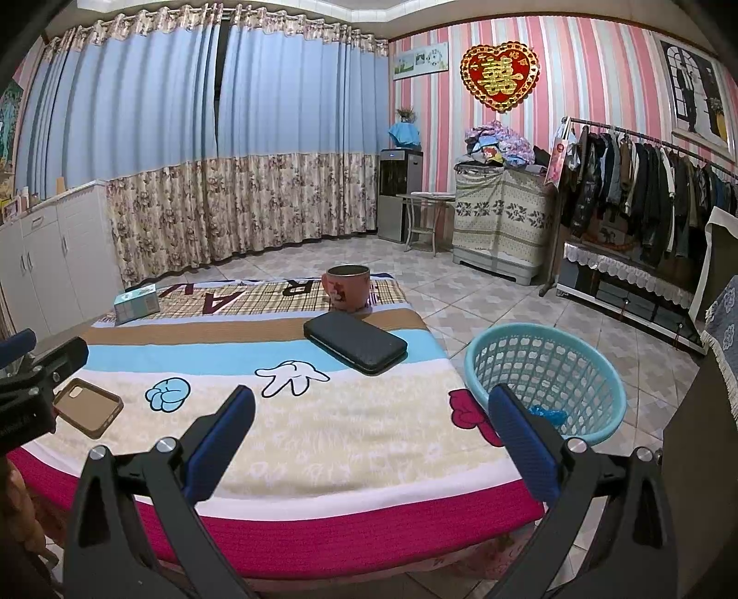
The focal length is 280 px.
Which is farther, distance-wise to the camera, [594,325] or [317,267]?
[317,267]

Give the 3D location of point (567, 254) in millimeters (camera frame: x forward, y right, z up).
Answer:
(1693, 1436, 350)

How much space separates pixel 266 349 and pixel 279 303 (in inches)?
6.41

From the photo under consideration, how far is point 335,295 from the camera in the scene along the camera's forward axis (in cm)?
49.8

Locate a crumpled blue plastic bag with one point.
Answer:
(546, 413)

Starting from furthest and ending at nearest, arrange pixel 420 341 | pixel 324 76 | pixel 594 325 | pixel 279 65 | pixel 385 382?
pixel 324 76 → pixel 279 65 → pixel 594 325 → pixel 420 341 → pixel 385 382

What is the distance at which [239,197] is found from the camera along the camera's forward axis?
226.5cm

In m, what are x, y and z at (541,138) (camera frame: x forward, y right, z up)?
(1.831, 1.483, 1.415)

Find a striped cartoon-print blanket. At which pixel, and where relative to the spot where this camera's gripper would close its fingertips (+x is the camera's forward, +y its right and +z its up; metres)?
(322, 442), offset (0.123, -0.048, -0.101)

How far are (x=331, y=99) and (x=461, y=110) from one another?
1.344 metres

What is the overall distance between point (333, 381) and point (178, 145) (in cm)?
246.7

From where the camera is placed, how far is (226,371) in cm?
34.6

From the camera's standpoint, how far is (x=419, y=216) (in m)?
2.861

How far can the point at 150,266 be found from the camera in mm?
1892

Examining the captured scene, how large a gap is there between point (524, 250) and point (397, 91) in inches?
95.66

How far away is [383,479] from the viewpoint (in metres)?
0.216

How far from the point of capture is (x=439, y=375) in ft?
1.156

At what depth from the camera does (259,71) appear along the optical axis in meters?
1.829

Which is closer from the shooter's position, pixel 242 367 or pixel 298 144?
pixel 242 367
